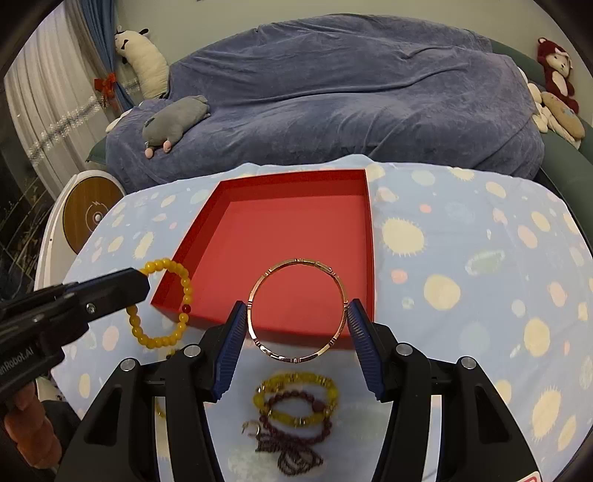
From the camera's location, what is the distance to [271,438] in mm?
159

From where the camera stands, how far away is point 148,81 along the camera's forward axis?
1.12m

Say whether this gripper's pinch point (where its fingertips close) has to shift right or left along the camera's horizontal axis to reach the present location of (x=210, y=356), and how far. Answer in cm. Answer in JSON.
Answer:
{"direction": "left", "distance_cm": 3.3}

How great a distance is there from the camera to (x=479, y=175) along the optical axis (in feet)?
1.09

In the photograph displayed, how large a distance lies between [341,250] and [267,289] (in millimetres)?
103

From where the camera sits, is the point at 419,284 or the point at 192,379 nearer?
the point at 192,379

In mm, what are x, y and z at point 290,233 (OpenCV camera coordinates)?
(-10, -23, 321)

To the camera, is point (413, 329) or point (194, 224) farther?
point (194, 224)

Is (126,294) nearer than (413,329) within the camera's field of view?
Yes

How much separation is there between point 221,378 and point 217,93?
4.932 feet

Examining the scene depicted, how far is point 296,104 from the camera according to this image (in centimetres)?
86.7

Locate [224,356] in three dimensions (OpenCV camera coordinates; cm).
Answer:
(-2.8, 4.1, 7.8)

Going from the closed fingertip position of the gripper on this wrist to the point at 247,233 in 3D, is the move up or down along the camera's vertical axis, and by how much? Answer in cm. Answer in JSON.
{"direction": "up", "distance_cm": 6.0}

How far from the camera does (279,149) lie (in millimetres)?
805

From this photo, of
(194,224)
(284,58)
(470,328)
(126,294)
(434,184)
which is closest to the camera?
(126,294)

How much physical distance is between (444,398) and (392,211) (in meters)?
0.29

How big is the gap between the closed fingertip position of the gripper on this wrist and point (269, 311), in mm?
130

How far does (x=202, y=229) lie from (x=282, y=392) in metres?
0.25

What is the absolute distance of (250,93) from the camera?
1.04 metres

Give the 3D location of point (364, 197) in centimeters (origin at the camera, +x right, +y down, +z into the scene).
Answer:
(9.8, -7.7, 32.1)

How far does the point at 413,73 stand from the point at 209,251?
47.53 inches

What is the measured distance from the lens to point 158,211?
0.45m

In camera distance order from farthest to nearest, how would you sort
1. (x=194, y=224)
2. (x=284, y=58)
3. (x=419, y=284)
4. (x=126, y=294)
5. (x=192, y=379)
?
(x=284, y=58)
(x=194, y=224)
(x=419, y=284)
(x=126, y=294)
(x=192, y=379)

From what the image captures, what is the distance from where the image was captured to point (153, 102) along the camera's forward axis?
3.517 feet

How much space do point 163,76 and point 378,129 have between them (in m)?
1.59

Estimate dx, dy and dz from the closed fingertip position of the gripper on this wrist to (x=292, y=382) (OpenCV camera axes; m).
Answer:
(-0.006, 0.091, 0.065)

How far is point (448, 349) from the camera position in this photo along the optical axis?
179 mm
